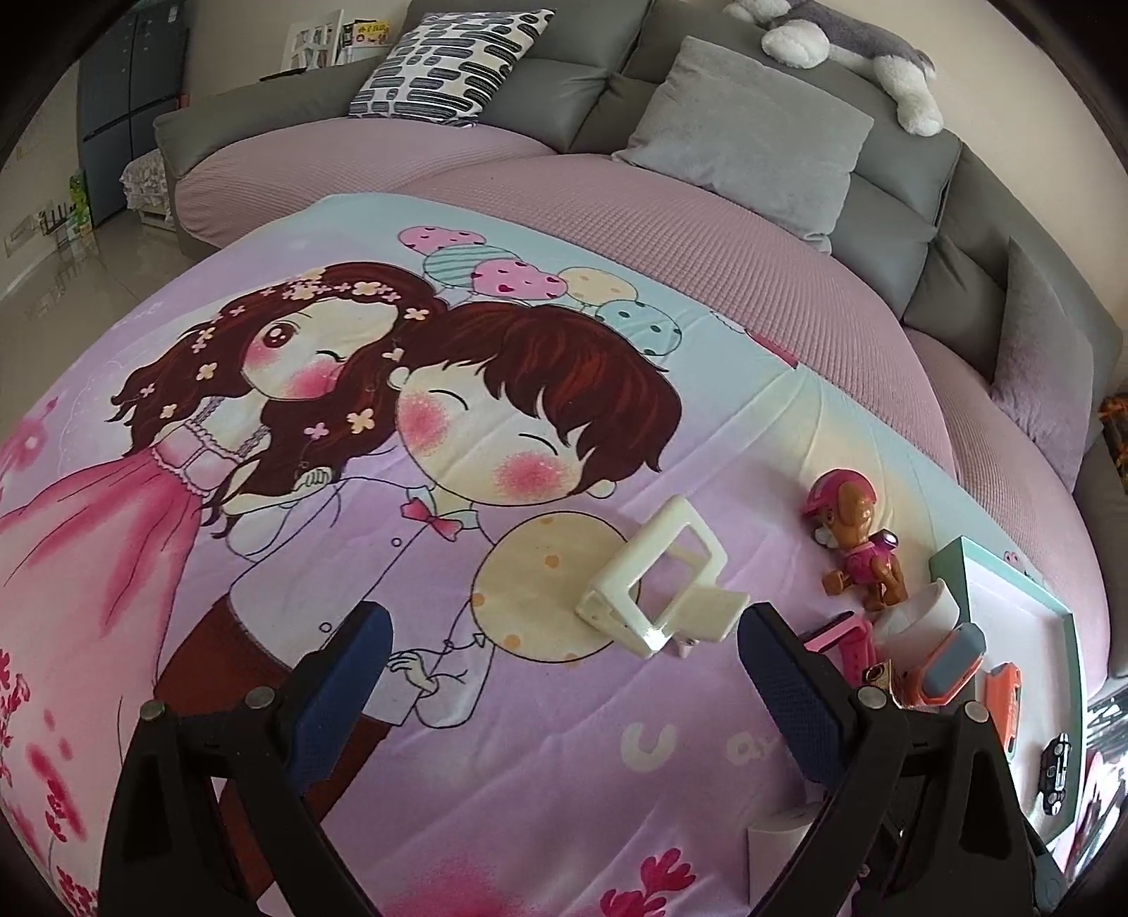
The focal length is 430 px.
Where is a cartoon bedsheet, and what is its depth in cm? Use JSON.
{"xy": [424, 409], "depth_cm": 18.7}
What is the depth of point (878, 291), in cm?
62.8
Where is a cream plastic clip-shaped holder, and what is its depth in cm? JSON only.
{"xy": [703, 612], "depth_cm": 13.9}
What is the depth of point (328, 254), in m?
0.241
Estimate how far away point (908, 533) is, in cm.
21.6
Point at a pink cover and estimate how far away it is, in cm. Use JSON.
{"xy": [260, 180], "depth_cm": 45.4}
